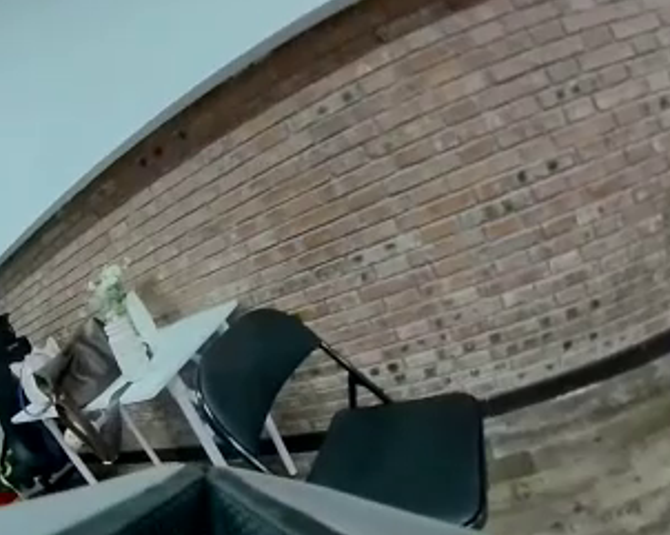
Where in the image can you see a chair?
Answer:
384,438
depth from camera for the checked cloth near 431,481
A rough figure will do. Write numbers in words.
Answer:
Not in this picture.
